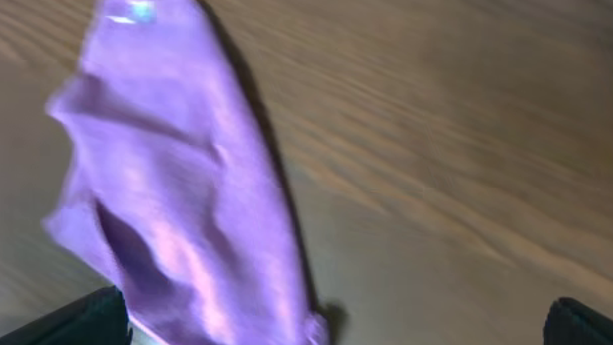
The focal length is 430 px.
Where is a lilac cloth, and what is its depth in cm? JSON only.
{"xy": [170, 216], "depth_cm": 33.7}
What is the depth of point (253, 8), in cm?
37.6
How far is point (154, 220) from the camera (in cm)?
33.7
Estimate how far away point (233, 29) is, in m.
0.374
